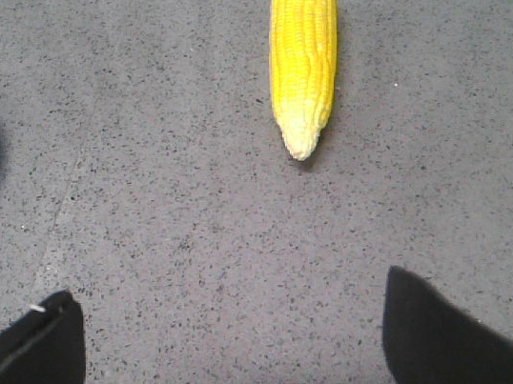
Robot: what's my move to the corn @ 303,4 in my own frame, on all axes?
1: left by 5.2 cm / down by 7.9 cm / forward by 28.3 cm
2: right by 5.2 cm / up by 7.9 cm / forward by 28.3 cm
3: right by 5.2 cm / down by 7.9 cm / forward by 28.3 cm
4: left by 5.2 cm / up by 7.9 cm / forward by 28.3 cm
2: right by 5.2 cm / up by 7.9 cm / forward by 28.3 cm

